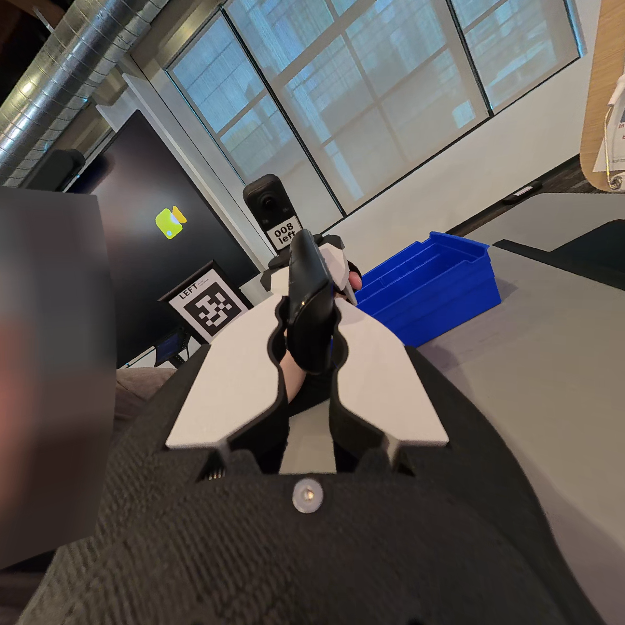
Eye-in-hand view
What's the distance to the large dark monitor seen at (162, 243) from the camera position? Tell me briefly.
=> 5.0 ft or so.
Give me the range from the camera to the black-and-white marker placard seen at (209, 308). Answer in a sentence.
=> I'd estimate 3.3 ft.
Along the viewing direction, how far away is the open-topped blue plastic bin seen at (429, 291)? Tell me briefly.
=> About 1.3 ft.
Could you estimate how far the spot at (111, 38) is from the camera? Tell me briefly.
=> Roughly 5.9 ft from the viewpoint.
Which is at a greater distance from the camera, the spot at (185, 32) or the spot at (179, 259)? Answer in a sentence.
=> The farther one is the spot at (185, 32).
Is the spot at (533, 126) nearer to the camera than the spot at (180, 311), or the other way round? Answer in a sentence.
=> The spot at (180, 311) is closer.
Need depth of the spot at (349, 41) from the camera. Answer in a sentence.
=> The spot at (349, 41) sits about 7.5 ft away.
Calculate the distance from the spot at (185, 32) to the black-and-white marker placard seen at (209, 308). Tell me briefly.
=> Looks like 9.3 ft.
